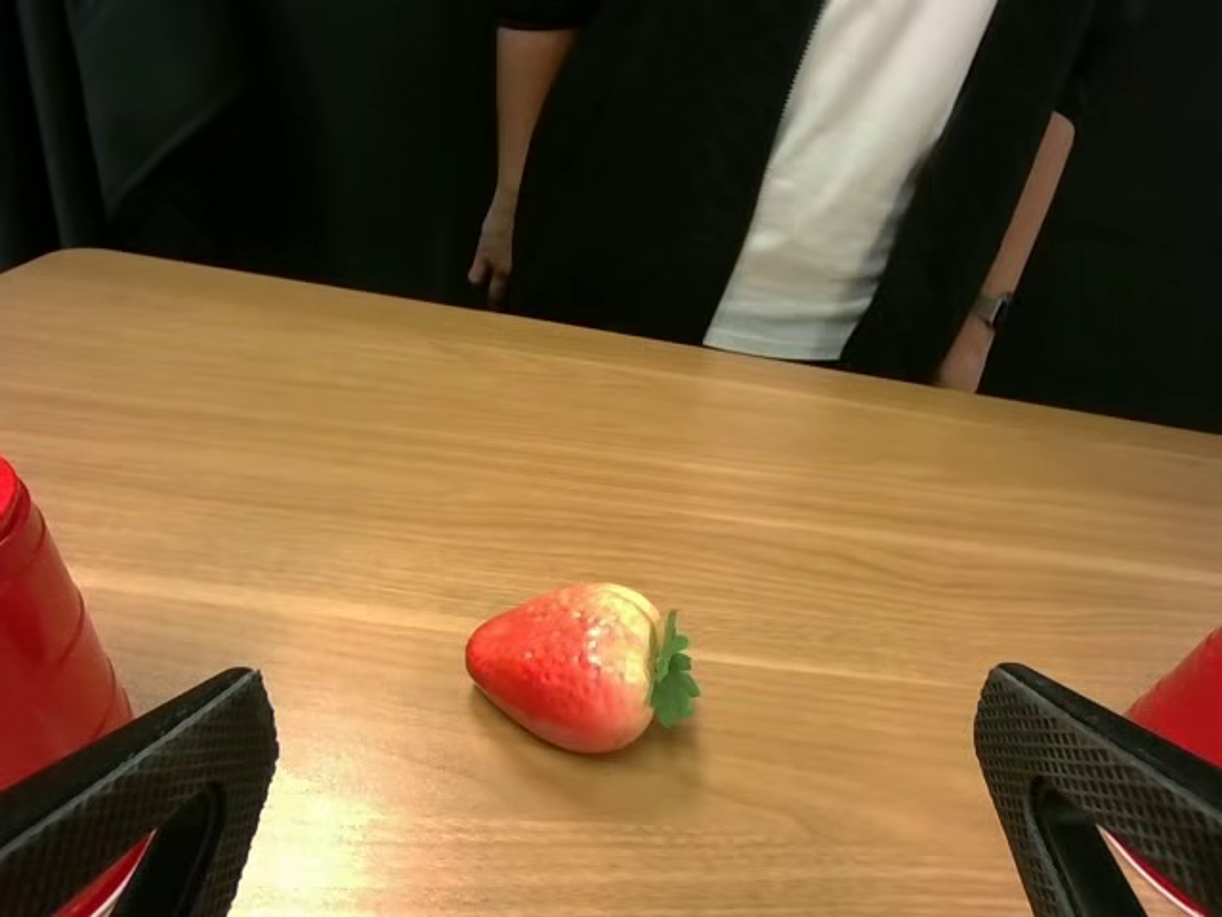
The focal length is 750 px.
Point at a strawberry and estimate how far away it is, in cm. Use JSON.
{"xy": [577, 665], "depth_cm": 24.7}
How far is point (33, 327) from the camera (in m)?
0.450
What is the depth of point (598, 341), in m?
0.598
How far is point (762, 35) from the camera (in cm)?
54.6
